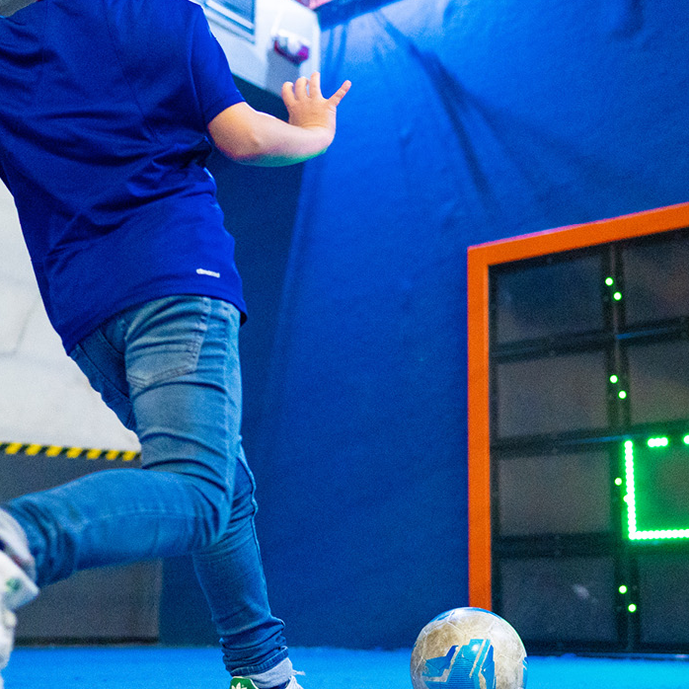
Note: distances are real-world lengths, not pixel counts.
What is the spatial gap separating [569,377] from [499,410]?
1.47 feet

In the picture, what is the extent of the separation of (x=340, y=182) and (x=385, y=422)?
1767 mm

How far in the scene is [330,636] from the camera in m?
5.92

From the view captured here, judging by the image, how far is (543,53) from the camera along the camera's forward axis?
230 inches

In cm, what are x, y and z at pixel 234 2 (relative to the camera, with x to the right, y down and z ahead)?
(-75, -234, 661)

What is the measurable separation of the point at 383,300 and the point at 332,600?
190 cm

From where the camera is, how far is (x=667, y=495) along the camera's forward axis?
4.45 m

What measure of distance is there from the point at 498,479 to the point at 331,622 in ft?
5.19

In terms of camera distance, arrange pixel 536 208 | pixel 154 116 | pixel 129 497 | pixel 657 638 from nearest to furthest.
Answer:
1. pixel 129 497
2. pixel 154 116
3. pixel 657 638
4. pixel 536 208

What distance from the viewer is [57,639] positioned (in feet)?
20.0

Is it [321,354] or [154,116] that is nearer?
[154,116]

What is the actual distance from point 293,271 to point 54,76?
5.04 meters

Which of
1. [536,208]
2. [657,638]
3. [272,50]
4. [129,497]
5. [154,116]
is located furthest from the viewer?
[272,50]

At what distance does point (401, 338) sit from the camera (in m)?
6.02

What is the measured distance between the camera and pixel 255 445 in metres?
6.57

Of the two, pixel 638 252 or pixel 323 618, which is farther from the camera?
pixel 323 618

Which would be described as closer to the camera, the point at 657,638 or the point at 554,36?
the point at 657,638

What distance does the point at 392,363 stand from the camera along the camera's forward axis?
603 centimetres

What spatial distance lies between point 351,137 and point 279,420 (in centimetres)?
200

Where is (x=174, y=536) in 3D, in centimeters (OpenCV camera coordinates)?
(-24, 27, 135)

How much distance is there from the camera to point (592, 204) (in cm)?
541

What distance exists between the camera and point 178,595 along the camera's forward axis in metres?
6.69

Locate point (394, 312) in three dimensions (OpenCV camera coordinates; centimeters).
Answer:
(31, -20, 611)
